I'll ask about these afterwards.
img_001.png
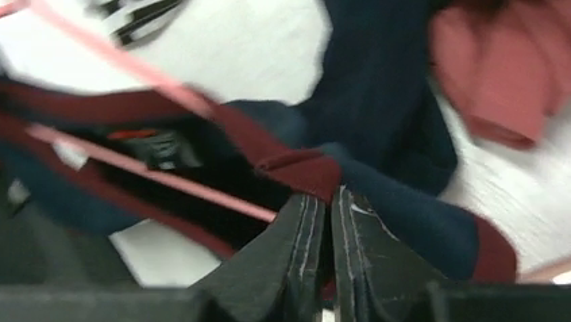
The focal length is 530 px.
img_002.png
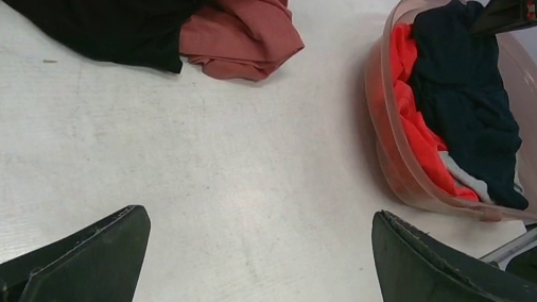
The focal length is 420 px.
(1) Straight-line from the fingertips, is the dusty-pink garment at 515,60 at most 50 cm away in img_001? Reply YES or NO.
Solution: YES.
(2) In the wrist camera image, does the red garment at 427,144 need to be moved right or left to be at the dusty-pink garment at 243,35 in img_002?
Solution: Left.
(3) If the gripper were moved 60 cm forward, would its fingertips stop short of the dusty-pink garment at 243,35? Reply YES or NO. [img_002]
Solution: NO.
